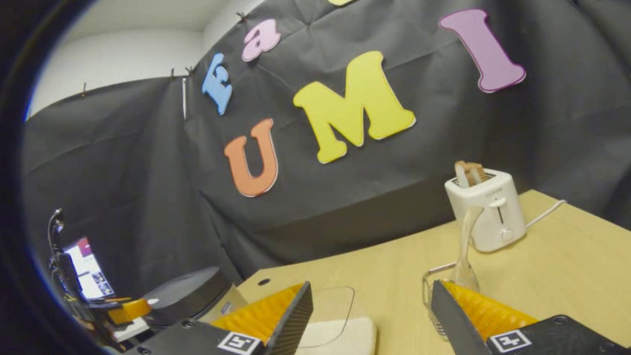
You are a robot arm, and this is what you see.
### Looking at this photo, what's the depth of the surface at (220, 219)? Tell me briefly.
Around 47 inches.

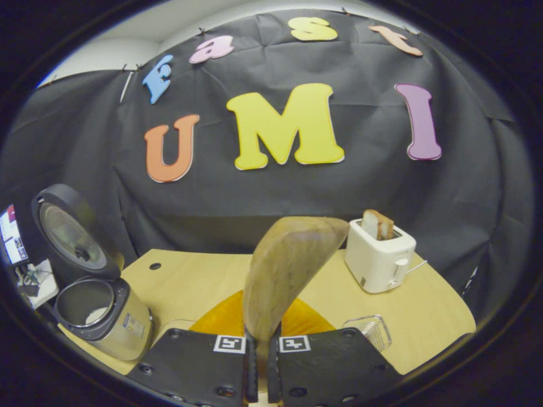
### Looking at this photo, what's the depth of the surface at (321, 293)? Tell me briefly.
Around 16 inches.

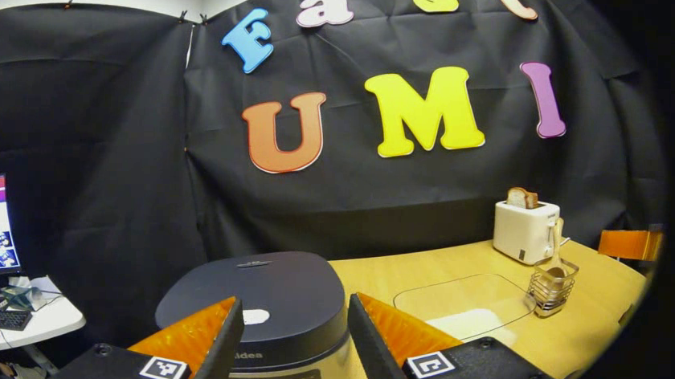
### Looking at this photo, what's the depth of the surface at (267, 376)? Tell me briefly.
Around 6 inches.

